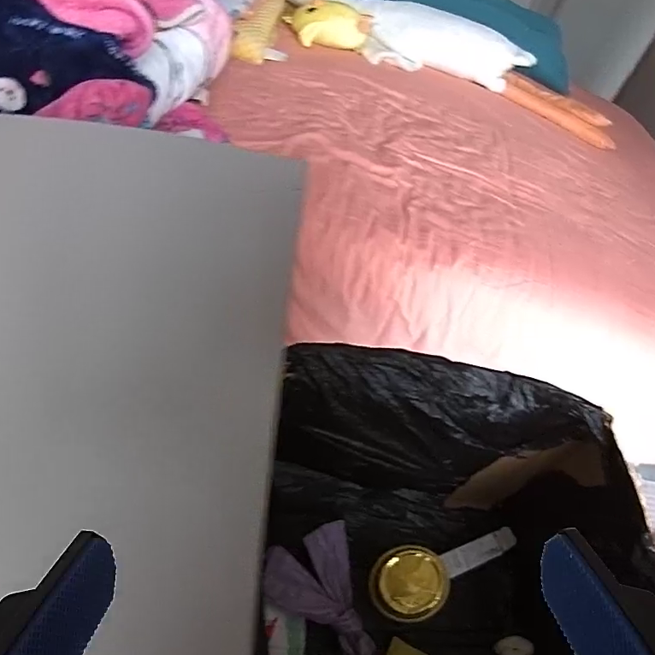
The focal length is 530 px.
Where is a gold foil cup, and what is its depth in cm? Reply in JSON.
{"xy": [407, 584], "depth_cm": 48.6}
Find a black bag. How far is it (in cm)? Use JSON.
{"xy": [383, 438], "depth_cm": 46.7}
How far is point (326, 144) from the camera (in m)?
0.89
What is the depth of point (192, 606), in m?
0.20
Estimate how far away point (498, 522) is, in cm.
58.7
